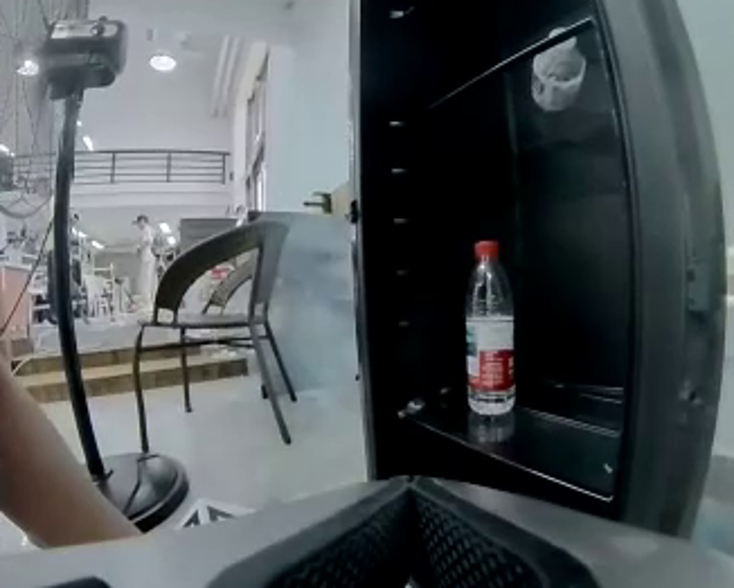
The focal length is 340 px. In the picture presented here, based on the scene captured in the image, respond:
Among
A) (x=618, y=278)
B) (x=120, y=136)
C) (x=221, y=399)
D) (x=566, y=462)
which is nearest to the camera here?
(x=566, y=462)

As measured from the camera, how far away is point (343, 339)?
167.7cm

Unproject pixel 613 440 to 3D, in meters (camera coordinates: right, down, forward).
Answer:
(0.269, 0.162, 0.293)

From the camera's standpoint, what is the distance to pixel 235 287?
4.606 ft

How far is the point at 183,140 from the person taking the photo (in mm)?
6570

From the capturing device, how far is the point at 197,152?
22.189 feet

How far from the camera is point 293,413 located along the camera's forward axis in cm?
129.2

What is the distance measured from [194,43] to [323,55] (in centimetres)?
613.3

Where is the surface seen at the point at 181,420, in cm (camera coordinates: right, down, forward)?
(-75.5, 49.2, 124.3)

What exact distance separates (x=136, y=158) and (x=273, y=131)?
4748mm

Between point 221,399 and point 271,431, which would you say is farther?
point 221,399

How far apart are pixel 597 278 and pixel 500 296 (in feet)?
0.589

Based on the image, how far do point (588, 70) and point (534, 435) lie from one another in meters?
0.497

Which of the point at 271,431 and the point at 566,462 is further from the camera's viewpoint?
the point at 271,431

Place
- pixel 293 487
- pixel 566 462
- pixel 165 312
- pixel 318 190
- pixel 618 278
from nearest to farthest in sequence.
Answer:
pixel 566 462, pixel 618 278, pixel 293 487, pixel 165 312, pixel 318 190

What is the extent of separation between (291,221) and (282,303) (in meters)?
0.378

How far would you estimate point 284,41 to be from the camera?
9.263ft

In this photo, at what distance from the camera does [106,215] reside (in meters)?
5.914

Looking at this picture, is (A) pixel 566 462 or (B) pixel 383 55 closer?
(A) pixel 566 462

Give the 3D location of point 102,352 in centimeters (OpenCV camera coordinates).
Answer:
(-167.7, 34.4, 187.5)

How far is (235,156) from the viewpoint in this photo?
23.459 feet

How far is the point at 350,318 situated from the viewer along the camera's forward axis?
1.689m

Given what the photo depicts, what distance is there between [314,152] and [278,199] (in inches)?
43.85
